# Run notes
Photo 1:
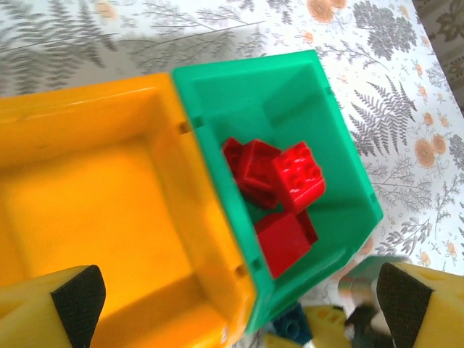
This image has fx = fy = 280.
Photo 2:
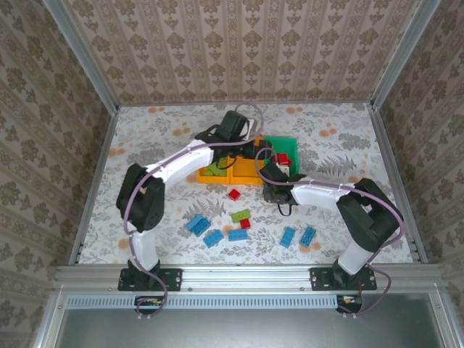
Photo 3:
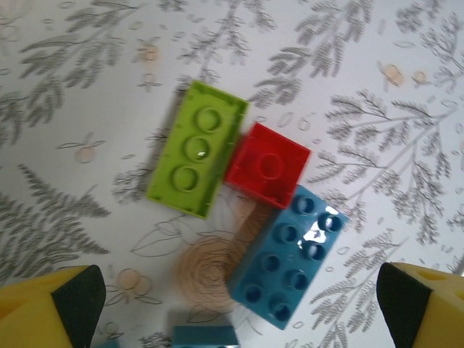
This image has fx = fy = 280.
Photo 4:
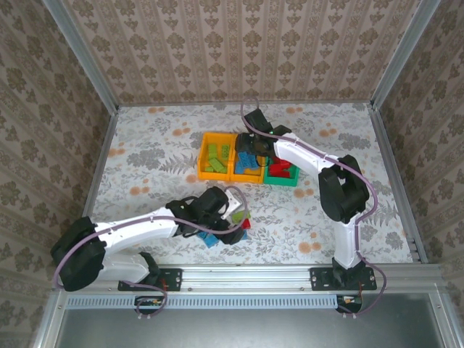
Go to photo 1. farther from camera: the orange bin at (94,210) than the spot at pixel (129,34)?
no
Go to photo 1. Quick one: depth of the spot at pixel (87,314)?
85 mm
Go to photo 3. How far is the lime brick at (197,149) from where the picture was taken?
143 mm
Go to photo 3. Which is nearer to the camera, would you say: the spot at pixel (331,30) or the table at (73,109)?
the table at (73,109)
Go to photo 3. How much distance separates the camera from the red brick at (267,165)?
137 mm
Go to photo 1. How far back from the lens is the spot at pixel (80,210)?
197 mm
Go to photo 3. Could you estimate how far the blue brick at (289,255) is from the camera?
135 mm
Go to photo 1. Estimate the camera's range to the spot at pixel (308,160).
204 mm
